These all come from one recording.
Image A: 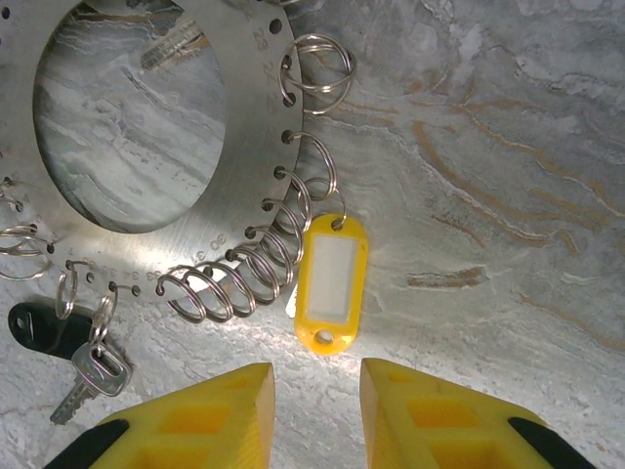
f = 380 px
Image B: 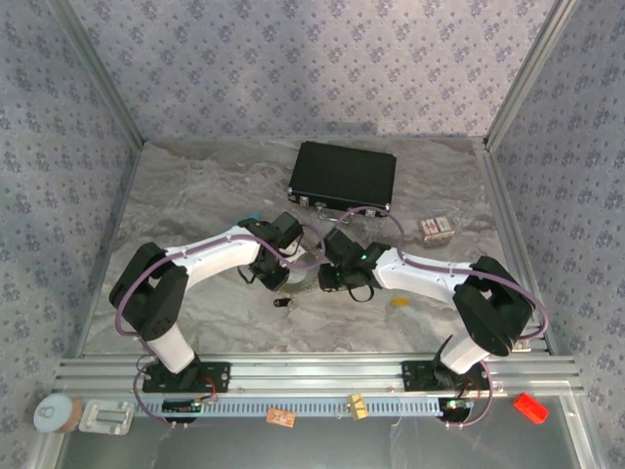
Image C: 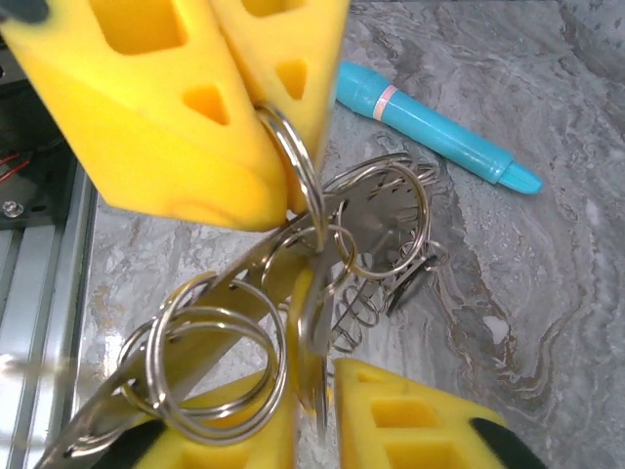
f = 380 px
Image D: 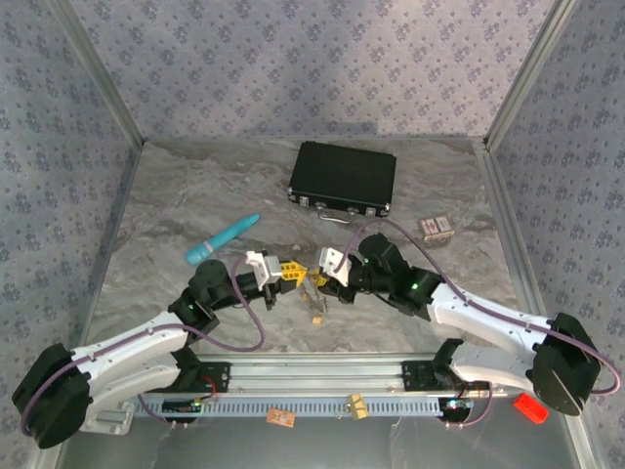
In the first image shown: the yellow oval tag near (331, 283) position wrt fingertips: right: 0.5 centimetres / up: 0.2 centimetres / forward: 4.0 centimetres
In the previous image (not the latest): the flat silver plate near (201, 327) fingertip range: 3.1 centimetres
